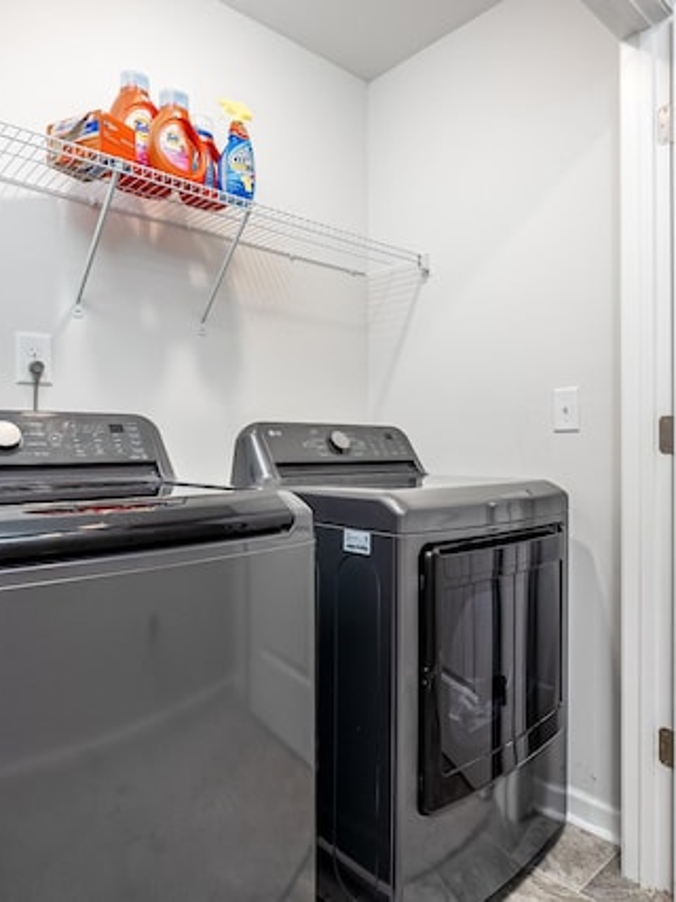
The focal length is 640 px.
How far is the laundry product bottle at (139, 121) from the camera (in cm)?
158.6
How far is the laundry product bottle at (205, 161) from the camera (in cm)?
169.0
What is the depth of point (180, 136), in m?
1.599
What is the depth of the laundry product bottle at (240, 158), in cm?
174.2
